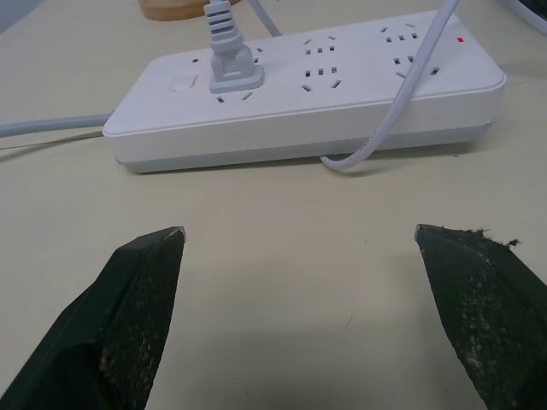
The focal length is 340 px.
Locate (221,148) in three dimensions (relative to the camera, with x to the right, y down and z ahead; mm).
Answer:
(-26, -31, 175)

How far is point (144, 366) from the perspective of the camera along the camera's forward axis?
0.071 metres

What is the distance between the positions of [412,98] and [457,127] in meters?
0.027

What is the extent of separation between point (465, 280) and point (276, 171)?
0.113m

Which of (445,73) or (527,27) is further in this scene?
(527,27)

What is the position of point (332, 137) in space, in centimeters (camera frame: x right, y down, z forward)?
(2.9, -3.4, 16.2)

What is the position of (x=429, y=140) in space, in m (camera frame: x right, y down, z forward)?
(0.075, -0.032, 0.160)

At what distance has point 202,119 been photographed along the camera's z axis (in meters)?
0.168

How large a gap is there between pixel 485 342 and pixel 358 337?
43 mm

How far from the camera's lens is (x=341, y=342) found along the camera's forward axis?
107 millimetres

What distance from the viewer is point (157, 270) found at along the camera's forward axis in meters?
0.080

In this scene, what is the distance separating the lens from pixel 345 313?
113mm

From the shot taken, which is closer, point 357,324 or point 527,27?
point 357,324

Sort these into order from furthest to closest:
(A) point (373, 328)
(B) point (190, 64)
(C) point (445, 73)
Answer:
(B) point (190, 64), (C) point (445, 73), (A) point (373, 328)

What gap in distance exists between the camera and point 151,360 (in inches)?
2.96

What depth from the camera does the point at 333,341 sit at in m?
0.108

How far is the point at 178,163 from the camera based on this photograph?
7.32 inches

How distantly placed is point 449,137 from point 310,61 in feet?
0.274

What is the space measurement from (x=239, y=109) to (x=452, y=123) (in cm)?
10.0

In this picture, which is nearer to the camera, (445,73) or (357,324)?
(357,324)

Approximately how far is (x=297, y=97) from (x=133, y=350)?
13.4cm

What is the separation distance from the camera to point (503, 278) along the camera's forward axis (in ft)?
0.210

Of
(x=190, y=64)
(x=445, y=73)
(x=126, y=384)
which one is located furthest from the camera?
(x=190, y=64)
